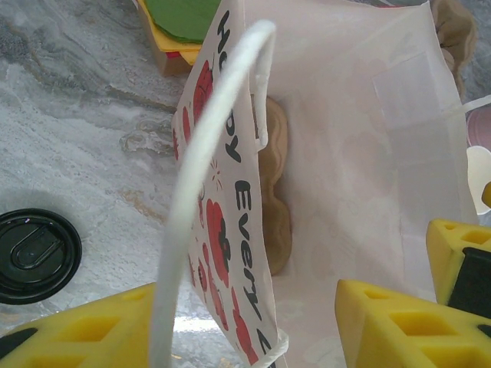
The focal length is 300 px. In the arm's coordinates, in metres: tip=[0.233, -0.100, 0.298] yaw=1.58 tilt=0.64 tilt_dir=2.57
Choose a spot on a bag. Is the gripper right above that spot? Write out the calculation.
Bag: pixel (362, 83)
Going straight down, the gripper lands at: (162, 231)
Offset right in the picture ≈ 0.120 m
Offset up in the picture ≈ 0.118 m
Picture right, in the arm's axes = (cos(yaw), sin(yaw)) = (cos(1.58), sin(1.58)) = (-0.009, 1.000)
Picture up, in the arm's axes = (-sin(yaw), cos(yaw)) = (-1.000, -0.009)
Move = offset right · picture right + offset up · picture up = 0.120 · (-0.009, 1.000) + 0.118 · (-1.000, -0.009) = (-0.119, 0.119) m
Goal = tip + move = (0.233, -0.100) + (-0.119, 0.119) = (0.114, 0.019) m
Distance to move = √((-0.119)² + 0.119²) = 0.168 m
Lined up (within 0.02 m)? 0.168 ≥ 0.02, so no
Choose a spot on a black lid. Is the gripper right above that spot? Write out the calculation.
Black lid: pixel (40, 243)
Going straight down, the gripper lands at: (162, 231)
Offset right in the picture ≈ -0.121 m
Offset up in the picture ≈ -0.008 m
Picture right, in the arm's axes = (cos(yaw), sin(yaw)) = (cos(1.58), sin(1.58)) = (-0.009, 1.000)
Picture up, in the arm's axes = (-sin(yaw), cos(yaw)) = (-1.000, -0.009)
Move = offset right · picture right + offset up · picture up = -0.121 · (-0.009, 1.000) + (-0.008) · (-1.000, -0.009) = (0.009, -0.121) m
Goal = tip + move = (0.233, -0.100) + (0.009, -0.121) = (0.242, -0.221) m
Distance to move = √(0.009² + (-0.121)²) = 0.121 m
Lined up (within 0.02 m)? 0.121 ≥ 0.02, so no
